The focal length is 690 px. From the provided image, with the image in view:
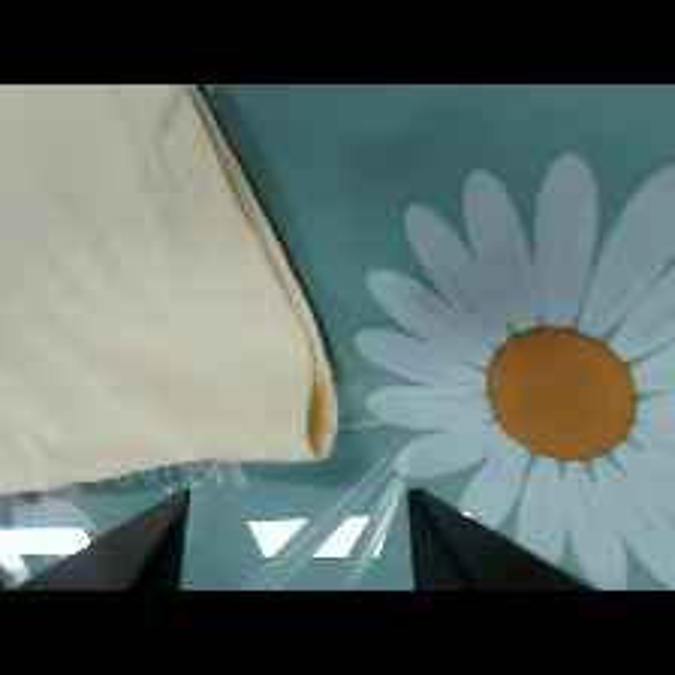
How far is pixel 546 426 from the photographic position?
0.585ft

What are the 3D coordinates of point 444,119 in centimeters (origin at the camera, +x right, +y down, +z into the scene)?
(3.5, -5.9, 16.0)

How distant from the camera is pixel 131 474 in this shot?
314mm

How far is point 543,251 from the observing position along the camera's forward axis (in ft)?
0.52

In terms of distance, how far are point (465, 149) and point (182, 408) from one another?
0.15 meters

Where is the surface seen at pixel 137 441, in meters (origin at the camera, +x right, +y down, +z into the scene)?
(-0.066, 0.028, 0.293)

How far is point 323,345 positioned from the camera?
0.21 meters

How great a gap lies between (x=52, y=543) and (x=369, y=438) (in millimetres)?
248

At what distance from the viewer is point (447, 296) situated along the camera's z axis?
179 millimetres

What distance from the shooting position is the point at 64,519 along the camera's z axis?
371mm

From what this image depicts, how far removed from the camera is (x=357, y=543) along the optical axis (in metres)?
0.24

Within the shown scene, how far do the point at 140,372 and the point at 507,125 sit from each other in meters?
0.17

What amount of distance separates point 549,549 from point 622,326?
72 mm

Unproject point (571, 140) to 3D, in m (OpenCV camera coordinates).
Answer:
(0.058, -0.049, 0.146)

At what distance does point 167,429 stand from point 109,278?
64mm

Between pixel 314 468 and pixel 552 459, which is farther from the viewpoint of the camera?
pixel 314 468

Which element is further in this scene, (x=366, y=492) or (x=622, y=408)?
(x=366, y=492)

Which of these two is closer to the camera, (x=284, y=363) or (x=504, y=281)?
(x=504, y=281)

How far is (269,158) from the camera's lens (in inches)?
7.61

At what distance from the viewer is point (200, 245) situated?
0.22m

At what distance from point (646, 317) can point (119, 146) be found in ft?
0.54
